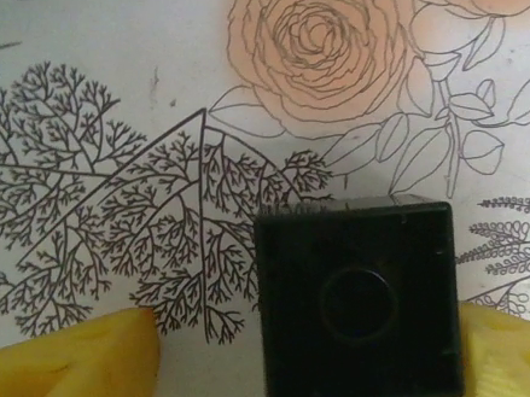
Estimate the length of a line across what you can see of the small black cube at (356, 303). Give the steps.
True size: about 3.2 cm
Edge pixels: (260, 310), (455, 296)
Size in pixels = sqrt((455 - 260)^2 + (310 - 296)^2) = 196 px
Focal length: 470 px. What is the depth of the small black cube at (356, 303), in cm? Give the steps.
Distance = focal length * true size / size in pixels = 470 * 3.2 / 196 = 7.7 cm
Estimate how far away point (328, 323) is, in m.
0.076
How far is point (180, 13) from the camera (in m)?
0.097
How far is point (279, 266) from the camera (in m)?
0.076
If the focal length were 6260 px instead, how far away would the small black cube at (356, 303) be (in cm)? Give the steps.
Distance = focal length * true size / size in pixels = 6260 * 3.2 / 196 = 102.2 cm
